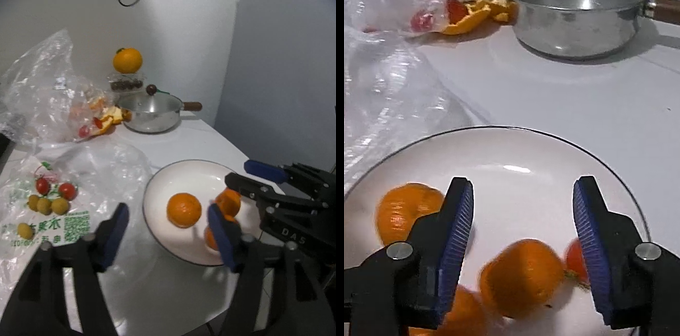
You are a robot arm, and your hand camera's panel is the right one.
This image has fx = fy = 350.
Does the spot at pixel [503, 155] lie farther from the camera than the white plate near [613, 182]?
yes
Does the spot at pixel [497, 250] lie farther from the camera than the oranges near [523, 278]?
yes
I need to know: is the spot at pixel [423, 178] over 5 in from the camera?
yes
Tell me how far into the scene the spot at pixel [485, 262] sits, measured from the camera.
0.194 m
